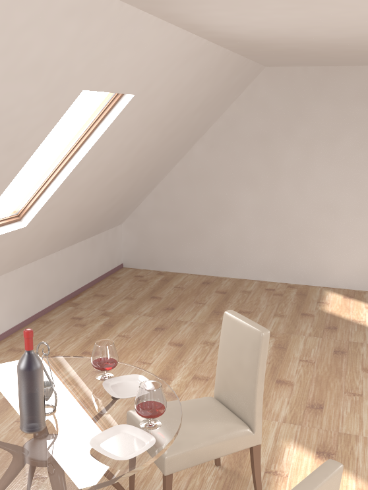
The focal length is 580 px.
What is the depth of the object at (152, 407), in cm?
245.2
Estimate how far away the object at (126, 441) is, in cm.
231.0
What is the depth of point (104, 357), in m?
2.825
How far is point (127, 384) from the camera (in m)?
2.771
